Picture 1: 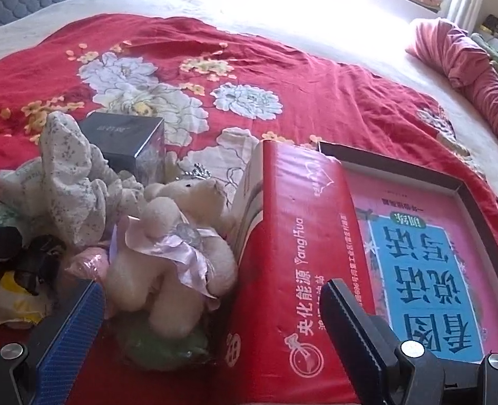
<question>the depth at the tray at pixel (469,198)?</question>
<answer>355mm.</answer>
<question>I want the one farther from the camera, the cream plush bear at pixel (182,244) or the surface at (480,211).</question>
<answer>The surface at (480,211).</answer>
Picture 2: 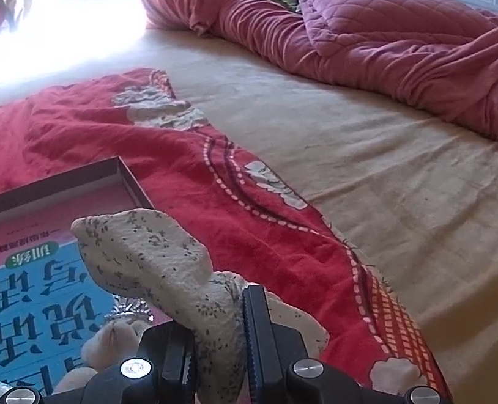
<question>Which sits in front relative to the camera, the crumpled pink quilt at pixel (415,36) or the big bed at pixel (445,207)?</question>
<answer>The big bed.</answer>
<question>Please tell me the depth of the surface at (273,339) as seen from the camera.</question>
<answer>89mm.</answer>
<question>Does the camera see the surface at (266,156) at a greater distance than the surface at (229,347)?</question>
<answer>Yes.</answer>
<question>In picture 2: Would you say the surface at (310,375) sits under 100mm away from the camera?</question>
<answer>Yes.</answer>
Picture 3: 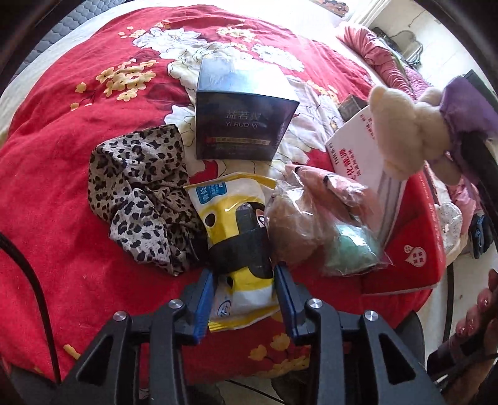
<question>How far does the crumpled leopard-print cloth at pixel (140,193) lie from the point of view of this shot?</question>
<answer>112mm.</answer>
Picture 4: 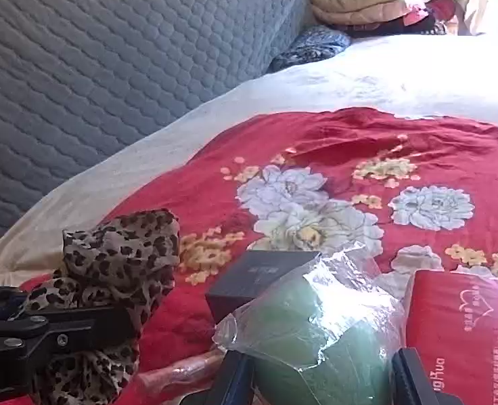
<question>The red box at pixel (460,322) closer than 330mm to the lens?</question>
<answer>Yes.</answer>
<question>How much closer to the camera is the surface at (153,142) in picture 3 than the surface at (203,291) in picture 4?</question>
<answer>305mm.</answer>
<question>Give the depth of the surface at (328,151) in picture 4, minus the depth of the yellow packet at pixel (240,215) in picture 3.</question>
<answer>553mm.</answer>
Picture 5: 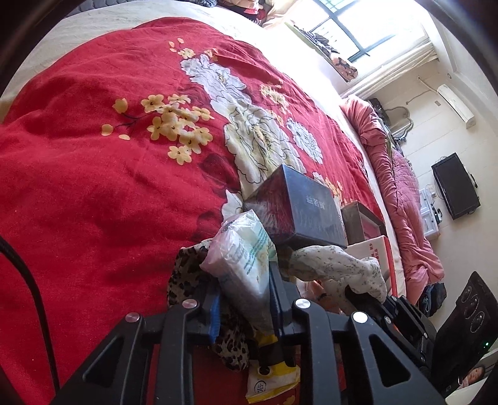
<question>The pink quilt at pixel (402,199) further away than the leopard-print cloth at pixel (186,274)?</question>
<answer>Yes.</answer>
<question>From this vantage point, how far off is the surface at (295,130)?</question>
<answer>350mm.</answer>
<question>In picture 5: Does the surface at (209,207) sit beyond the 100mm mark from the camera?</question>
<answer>Yes.</answer>
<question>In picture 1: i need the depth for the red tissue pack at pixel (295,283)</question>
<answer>151mm.</answer>
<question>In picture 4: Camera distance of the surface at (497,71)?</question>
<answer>968mm.</answer>
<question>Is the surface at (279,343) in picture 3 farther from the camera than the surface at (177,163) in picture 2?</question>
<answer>No.</answer>
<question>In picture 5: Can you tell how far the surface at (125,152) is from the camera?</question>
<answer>130mm.</answer>
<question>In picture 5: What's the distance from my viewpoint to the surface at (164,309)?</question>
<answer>116mm.</answer>
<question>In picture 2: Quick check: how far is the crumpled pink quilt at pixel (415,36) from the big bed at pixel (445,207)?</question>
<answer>393mm.</answer>
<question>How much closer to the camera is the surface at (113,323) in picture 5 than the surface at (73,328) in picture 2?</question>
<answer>137mm.</answer>
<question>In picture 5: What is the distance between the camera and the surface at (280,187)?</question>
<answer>160mm.</answer>
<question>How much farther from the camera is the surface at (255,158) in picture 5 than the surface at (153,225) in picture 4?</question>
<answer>36mm.</answer>
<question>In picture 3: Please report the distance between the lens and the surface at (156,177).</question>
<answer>123mm.</answer>
